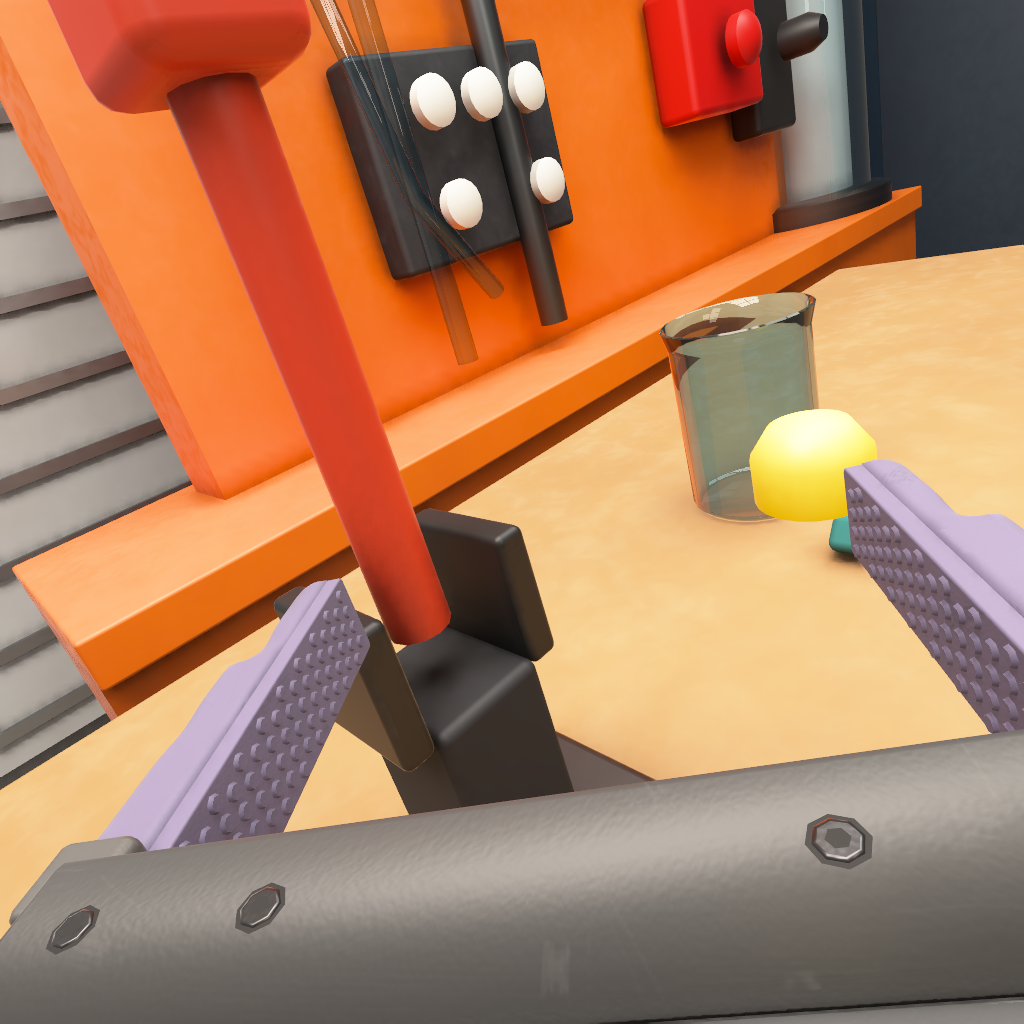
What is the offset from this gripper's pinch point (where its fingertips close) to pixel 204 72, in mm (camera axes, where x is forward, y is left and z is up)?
(0, 85, 110)

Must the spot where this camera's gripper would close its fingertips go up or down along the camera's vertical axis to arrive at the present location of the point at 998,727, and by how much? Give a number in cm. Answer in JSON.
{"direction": "down", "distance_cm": 1.7}

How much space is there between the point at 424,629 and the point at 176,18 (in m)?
0.16

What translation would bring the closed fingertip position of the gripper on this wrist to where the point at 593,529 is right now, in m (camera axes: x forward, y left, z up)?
(0.416, -0.052, -0.003)

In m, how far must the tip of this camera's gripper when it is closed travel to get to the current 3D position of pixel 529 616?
0.08

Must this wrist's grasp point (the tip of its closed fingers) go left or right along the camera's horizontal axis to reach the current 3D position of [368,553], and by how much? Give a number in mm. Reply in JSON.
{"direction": "left", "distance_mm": 60}

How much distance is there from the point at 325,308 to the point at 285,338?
0.043 ft

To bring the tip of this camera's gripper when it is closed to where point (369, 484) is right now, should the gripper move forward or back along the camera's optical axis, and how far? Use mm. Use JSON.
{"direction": "forward", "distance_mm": 45}

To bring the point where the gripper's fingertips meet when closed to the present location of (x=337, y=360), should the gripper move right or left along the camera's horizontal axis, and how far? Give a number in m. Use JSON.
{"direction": "left", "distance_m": 0.063}

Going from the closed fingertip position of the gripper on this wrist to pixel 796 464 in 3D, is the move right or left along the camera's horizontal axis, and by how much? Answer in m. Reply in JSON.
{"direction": "right", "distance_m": 0.067}

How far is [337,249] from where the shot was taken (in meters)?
1.02

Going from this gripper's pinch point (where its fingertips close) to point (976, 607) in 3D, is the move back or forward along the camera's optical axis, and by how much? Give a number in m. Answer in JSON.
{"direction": "back", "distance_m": 0.061}

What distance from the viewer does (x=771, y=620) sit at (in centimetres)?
40.1

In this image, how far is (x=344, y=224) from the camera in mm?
1019

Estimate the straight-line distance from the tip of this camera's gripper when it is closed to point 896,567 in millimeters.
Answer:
61

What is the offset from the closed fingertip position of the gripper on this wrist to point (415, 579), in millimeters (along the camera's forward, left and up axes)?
(59, 46, -9)

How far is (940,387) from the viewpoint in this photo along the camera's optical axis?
0.64 metres

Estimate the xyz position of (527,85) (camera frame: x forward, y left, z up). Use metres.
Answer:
(1.076, -0.025, 0.677)

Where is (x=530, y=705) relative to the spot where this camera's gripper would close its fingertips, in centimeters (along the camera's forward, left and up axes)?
(7.7, 1.0, -5.4)

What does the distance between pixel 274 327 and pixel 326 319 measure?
0.044 ft
